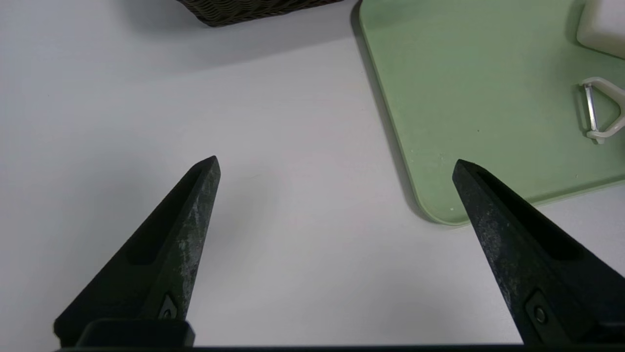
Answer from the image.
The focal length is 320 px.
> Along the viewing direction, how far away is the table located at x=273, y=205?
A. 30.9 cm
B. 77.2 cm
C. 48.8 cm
A.
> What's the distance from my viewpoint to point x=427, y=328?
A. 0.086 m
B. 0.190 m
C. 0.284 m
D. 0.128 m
C.
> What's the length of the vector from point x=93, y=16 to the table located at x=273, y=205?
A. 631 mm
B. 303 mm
B.
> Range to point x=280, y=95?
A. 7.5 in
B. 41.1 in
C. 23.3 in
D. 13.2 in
D.
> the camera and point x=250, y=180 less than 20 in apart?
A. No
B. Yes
B.
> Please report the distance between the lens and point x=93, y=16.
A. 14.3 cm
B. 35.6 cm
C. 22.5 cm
B.
